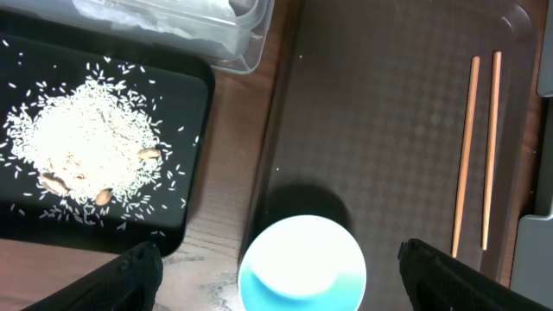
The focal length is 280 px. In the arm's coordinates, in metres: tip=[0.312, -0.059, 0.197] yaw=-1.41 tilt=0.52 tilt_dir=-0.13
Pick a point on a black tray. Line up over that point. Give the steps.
Black tray: pixel (58, 47)
Spot straight below the gripper: (245, 195)
Error right in the image: about -0.184 m
Error up in the image: about 0.144 m
Image right, in the arm's axes = (cos(yaw), sin(yaw)) = (cos(-1.41), sin(-1.41)) = (0.160, -0.987)
Image up, in the arm's axes = (-sin(yaw), cos(yaw)) = (0.987, 0.160)
Move = error right * image right + error up * image up = -0.184 * (0.160, -0.987) + 0.144 * (0.987, 0.160) = (0.113, 0.205) m
Target = tip + move = (0.312, -0.059) + (0.113, 0.205) = (0.425, 0.146) m
Length of the move = sqrt(0.113^2 + 0.205^2) = 0.234 m
Lined up to begin with (within 0.02 m)? 0.234 >= 0.02, so no
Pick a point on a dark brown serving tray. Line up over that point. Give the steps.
Dark brown serving tray: pixel (361, 154)
Spot straight below the gripper: (245, 195)
Error right in the image: about 0.129 m
Error up in the image: about 0.046 m
Image right, in the arm's axes = (cos(yaw), sin(yaw)) = (cos(-1.41), sin(-1.41)) = (0.160, -0.987)
Image up, in the arm's axes = (-sin(yaw), cos(yaw)) = (0.987, 0.160)
Move = error right * image right + error up * image up = 0.129 * (0.160, -0.987) + 0.046 * (0.987, 0.160) = (0.066, -0.120) m
Target = tip + move = (0.312, -0.059) + (0.066, -0.120) = (0.378, -0.179) m
Length of the move = sqrt(0.066^2 + (-0.120)^2) = 0.137 m
Lined up to begin with (within 0.02 m)? 0.137 >= 0.02, so no
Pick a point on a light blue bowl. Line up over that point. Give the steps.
Light blue bowl: pixel (302, 273)
Spot straight below the gripper: (245, 195)
Error right in the image: about 0.062 m
Error up in the image: about -0.082 m
Image right, in the arm's axes = (cos(yaw), sin(yaw)) = (cos(-1.41), sin(-1.41)) = (0.160, -0.987)
Image up, in the arm's axes = (-sin(yaw), cos(yaw)) = (0.987, 0.160)
Move = error right * image right + error up * image up = 0.062 * (0.160, -0.987) + (-0.082) * (0.987, 0.160) = (-0.071, -0.074) m
Target = tip + move = (0.312, -0.059) + (-0.071, -0.074) = (0.241, -0.133) m
Length of the move = sqrt((-0.071)^2 + (-0.074)^2) = 0.103 m
Lined up to begin with (within 0.02 m)? 0.103 >= 0.02, so no
